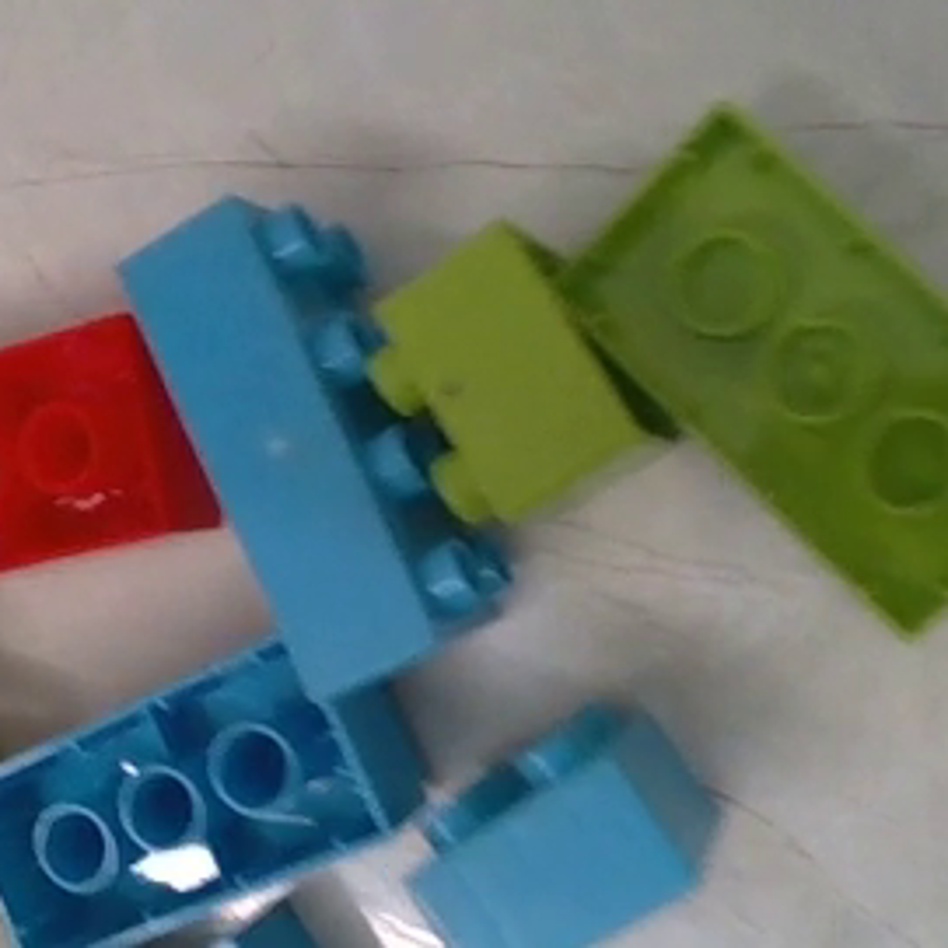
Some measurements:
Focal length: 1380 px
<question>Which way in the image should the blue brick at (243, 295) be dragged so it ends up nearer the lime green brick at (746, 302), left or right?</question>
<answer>Right</answer>
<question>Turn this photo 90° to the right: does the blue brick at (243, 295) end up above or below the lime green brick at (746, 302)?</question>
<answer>Above</answer>
